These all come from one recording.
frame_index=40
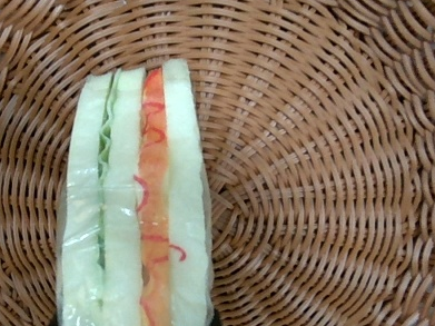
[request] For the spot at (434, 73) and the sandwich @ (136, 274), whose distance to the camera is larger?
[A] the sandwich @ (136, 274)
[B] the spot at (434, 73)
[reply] B
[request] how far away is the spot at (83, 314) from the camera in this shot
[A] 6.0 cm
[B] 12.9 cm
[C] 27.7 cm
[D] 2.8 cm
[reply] B
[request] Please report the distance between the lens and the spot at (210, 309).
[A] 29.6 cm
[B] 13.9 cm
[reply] B
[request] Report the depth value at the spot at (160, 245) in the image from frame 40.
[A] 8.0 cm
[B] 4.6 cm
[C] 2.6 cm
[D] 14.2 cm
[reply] D
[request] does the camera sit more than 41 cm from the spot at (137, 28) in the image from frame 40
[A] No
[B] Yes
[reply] A
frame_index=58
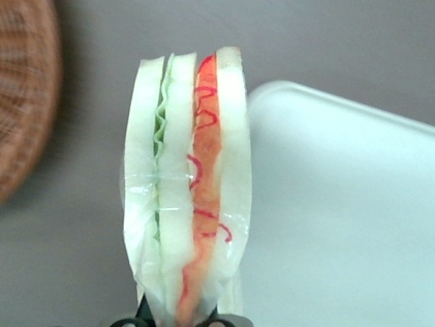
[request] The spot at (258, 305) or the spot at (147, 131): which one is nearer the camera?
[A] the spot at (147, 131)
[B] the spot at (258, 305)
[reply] A
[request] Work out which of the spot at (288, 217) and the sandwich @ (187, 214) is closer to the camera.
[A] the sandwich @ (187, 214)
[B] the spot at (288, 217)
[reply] A
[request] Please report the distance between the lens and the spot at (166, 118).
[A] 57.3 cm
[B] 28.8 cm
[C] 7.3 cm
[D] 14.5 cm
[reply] D
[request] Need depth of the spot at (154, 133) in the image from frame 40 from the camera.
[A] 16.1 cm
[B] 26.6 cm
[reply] A
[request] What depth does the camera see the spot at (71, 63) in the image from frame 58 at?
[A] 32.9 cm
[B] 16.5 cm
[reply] A
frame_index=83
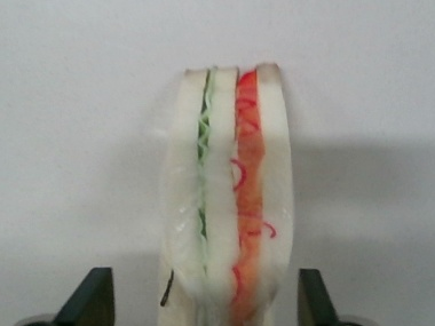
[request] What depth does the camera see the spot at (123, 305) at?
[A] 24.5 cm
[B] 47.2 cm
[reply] A
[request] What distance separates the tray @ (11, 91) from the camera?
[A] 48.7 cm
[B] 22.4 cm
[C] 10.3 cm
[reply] B
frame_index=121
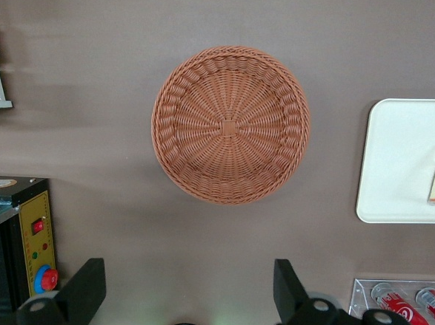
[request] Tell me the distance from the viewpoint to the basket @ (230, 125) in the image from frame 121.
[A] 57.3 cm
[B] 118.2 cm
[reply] A
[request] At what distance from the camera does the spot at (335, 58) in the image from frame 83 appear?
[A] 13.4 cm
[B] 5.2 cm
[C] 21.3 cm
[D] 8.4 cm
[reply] C
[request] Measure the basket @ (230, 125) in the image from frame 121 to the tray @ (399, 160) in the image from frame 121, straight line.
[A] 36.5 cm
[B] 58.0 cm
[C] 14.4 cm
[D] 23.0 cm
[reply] A
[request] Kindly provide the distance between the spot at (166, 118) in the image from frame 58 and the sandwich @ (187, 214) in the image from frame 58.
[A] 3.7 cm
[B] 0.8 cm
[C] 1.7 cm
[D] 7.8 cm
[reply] A
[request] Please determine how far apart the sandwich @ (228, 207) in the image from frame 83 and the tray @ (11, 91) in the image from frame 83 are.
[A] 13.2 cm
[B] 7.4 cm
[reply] A
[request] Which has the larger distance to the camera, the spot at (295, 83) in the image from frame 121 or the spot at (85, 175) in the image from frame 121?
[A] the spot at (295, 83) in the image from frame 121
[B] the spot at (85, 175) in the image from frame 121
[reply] B
